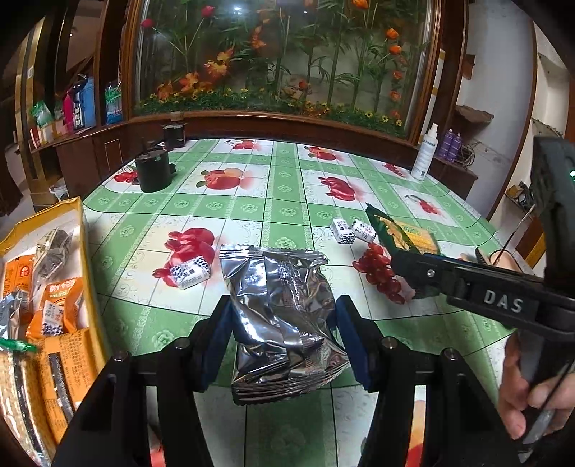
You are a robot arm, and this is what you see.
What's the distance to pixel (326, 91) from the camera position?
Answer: 40.4 inches
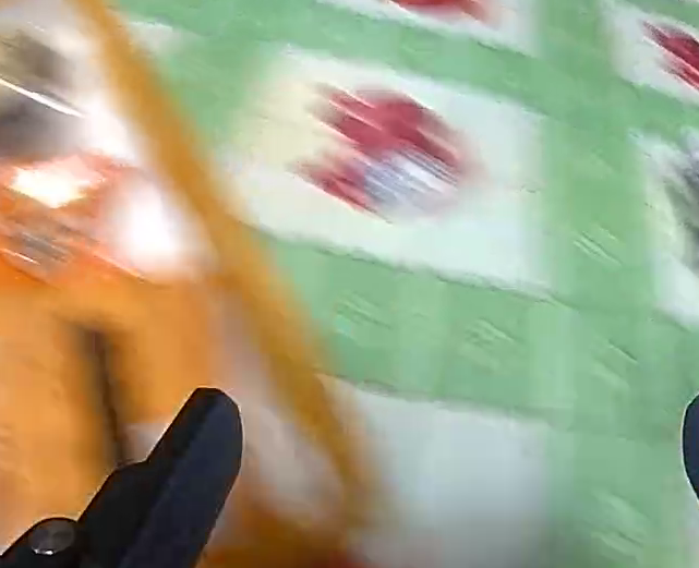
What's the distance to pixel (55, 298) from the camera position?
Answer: 7.2 inches
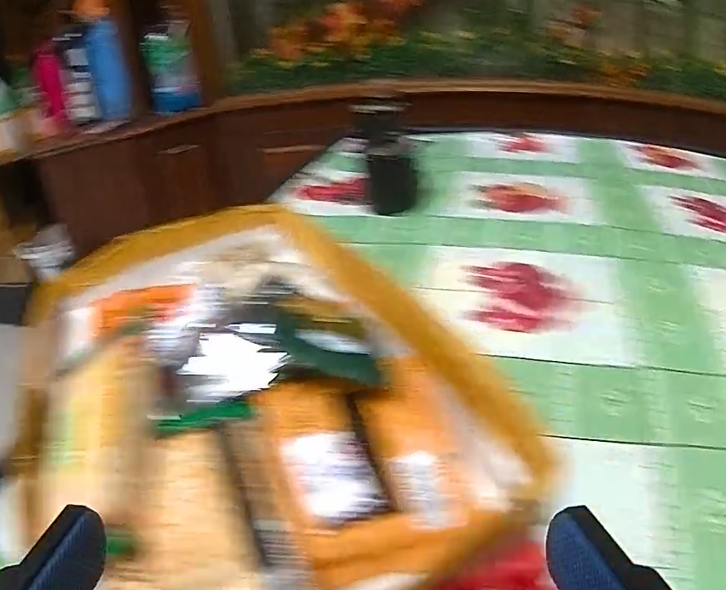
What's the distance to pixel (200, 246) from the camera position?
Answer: 15.0 inches
